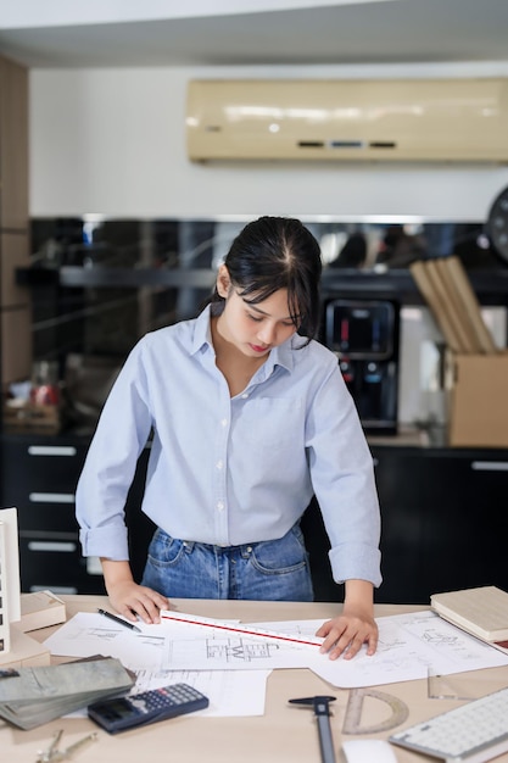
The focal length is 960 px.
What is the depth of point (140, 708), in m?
1.34
